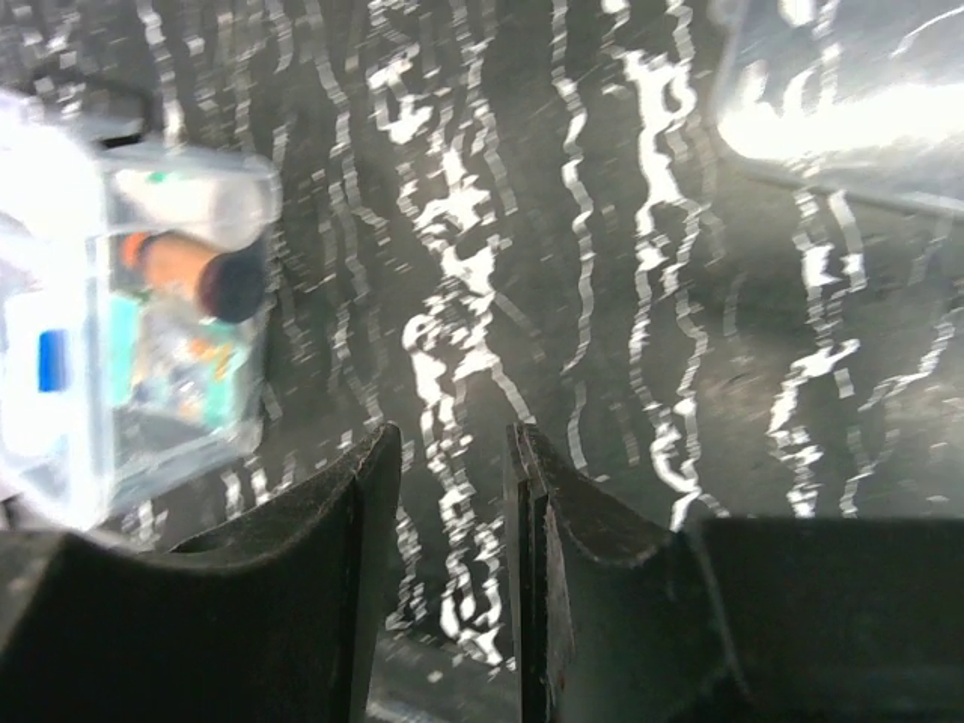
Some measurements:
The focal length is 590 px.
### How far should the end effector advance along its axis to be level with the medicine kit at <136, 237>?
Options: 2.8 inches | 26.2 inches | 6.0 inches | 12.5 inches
6.0 inches

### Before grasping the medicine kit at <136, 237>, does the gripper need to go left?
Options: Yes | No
Yes

